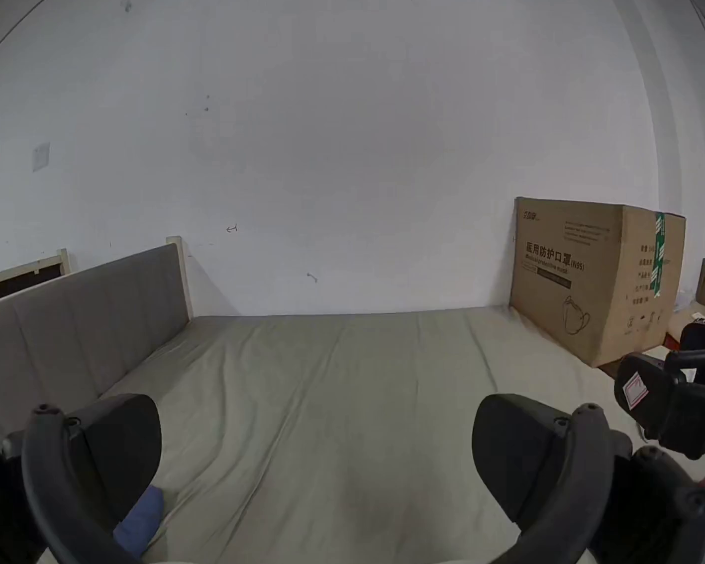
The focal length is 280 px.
> Depth estimate for point (386, 481), please.
43.0 cm
> Depth estimate for point (77, 175), please.
92.4 cm
> Depth estimate for point (302, 118), please.
98.4 cm
